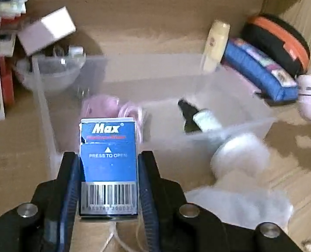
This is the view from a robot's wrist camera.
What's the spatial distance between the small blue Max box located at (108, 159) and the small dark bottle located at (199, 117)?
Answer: 21.6 centimetres.
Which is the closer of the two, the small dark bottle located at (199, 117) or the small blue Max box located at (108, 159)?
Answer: The small blue Max box.
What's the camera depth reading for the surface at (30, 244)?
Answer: 6.8 centimetres.
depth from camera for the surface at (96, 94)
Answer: 35.7 centimetres.
